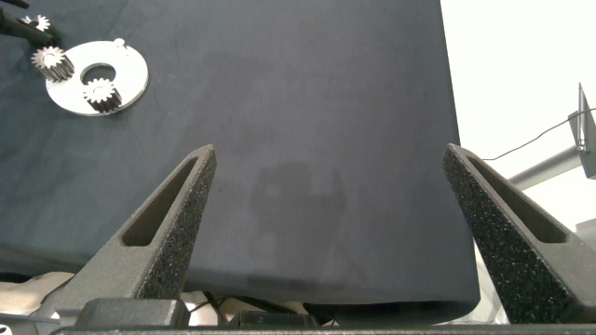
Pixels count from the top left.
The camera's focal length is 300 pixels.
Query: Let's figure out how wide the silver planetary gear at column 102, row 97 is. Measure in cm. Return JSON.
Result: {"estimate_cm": 3.8}
